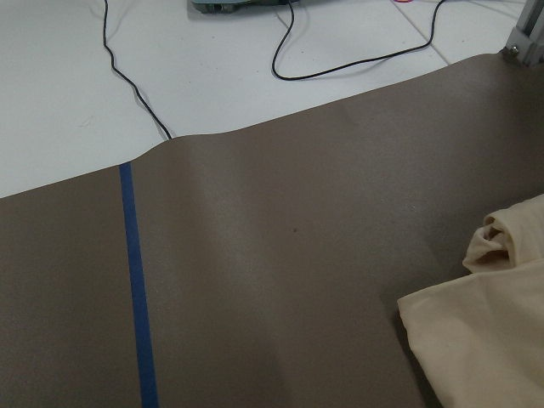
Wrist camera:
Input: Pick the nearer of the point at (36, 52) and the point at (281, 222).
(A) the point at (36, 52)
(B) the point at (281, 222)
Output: (B)
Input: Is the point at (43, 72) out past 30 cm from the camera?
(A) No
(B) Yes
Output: (B)
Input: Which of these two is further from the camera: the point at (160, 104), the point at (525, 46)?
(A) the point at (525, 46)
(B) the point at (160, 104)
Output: (B)
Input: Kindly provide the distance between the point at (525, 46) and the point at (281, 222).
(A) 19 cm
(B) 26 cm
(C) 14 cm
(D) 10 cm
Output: (B)
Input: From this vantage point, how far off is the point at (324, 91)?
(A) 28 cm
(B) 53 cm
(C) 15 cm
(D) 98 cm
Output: (B)
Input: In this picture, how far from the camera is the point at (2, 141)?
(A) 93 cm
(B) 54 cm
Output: (B)
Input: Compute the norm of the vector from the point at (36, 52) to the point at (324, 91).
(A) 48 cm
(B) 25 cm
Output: (A)
